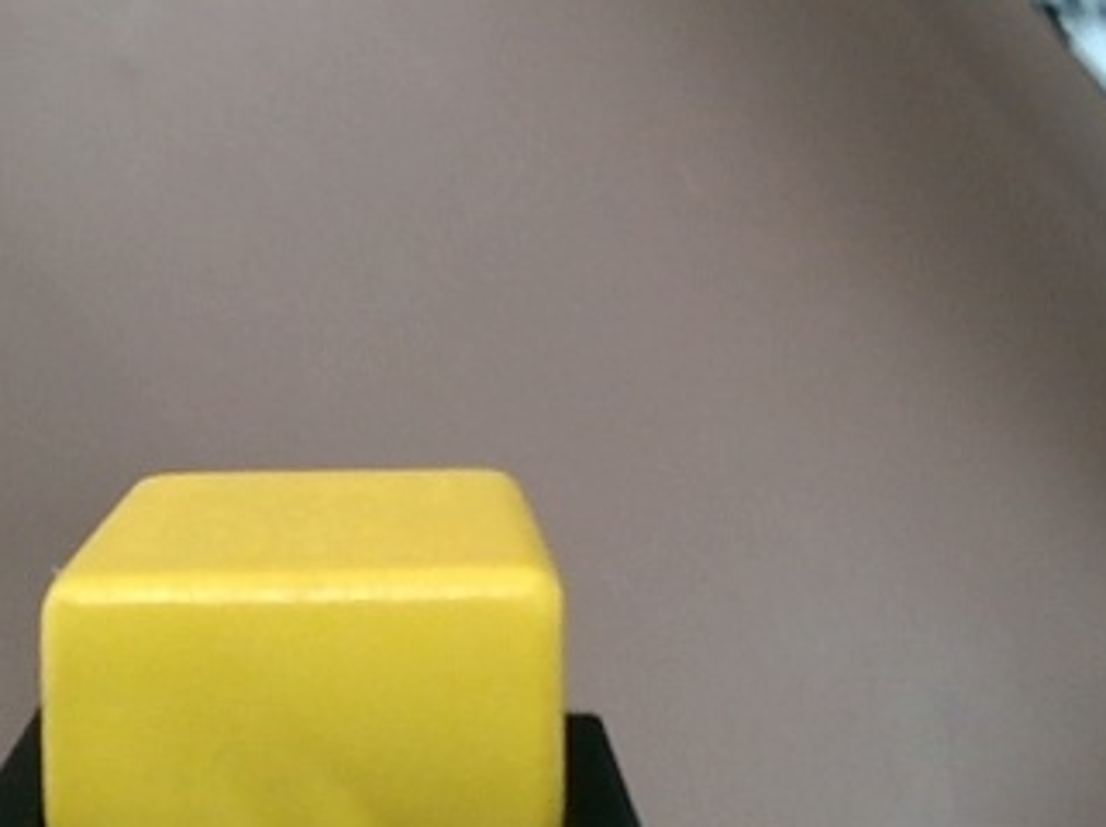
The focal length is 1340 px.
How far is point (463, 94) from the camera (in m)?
0.542
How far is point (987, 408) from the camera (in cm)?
56.8
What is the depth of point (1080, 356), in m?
0.572
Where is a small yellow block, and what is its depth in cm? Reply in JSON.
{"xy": [298, 663], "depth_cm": 13.4}
